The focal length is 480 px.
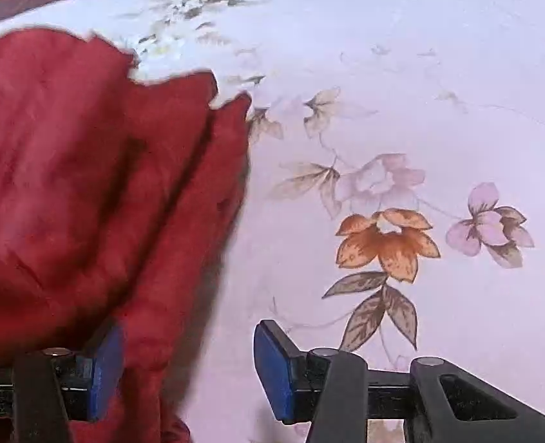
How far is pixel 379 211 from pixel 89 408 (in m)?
0.220

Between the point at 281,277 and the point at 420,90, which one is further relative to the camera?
the point at 420,90

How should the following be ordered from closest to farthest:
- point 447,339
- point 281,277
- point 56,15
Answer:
point 447,339, point 281,277, point 56,15

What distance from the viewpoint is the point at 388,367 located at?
212mm

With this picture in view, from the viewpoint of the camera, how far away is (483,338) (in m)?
0.214

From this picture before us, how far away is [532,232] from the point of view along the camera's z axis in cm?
25.2

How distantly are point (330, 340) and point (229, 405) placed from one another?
0.186 ft

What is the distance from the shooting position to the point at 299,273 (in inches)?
10.09

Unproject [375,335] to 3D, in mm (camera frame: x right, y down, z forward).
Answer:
(50, 54, 225)

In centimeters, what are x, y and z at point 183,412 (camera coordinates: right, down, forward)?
(-3.9, 8.8, 20.8)

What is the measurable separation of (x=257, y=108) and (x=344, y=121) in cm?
7.2

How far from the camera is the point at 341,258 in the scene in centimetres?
25.9

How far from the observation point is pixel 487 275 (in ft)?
0.780

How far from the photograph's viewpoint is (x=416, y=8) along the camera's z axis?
18.49 inches

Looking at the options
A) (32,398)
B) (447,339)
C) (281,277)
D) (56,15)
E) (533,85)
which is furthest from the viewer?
(56,15)

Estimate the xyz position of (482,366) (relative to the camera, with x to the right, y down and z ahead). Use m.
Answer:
(0.100, 0.067, 0.204)

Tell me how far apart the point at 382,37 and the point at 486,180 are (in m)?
0.211

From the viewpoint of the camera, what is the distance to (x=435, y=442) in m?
0.066

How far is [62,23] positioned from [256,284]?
0.554 metres

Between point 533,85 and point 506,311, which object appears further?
point 533,85

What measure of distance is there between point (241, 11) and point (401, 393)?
0.516 metres

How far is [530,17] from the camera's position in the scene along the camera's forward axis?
0.430 meters
